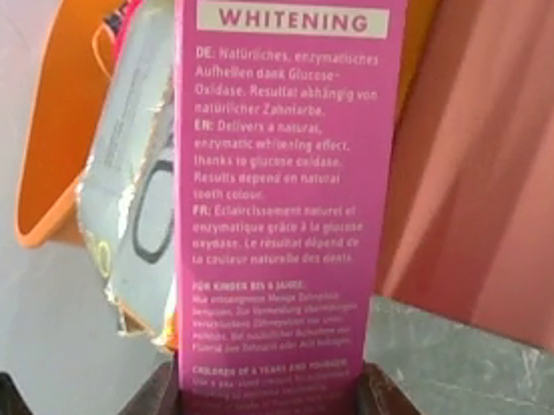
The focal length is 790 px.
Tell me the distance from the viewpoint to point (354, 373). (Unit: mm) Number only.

128

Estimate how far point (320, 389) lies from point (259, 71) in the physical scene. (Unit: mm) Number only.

53

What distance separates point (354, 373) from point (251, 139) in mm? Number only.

43

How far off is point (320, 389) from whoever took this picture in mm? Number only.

127

